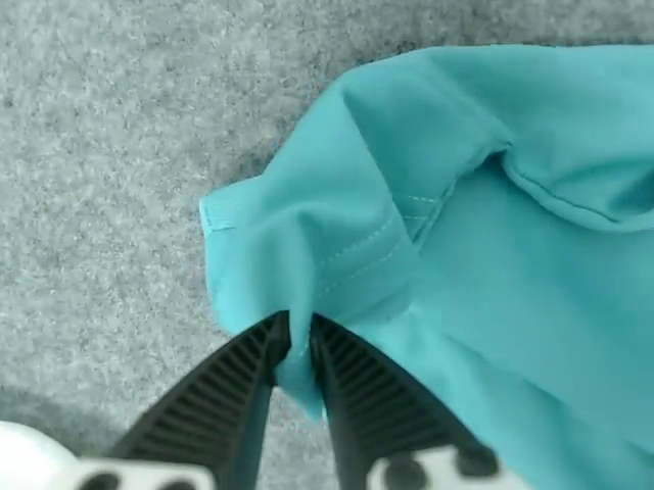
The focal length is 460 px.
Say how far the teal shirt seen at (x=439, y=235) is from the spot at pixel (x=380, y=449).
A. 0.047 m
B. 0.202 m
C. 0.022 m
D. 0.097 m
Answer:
D
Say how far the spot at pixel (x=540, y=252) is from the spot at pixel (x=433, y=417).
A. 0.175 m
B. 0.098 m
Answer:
B
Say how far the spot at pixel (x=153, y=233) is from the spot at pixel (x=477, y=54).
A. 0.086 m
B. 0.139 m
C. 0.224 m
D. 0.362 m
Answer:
B
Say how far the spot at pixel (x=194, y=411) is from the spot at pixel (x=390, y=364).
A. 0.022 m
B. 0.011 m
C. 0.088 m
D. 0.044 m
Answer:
D
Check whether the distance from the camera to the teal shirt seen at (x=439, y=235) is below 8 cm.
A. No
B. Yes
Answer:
A
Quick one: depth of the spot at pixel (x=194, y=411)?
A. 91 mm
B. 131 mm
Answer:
A
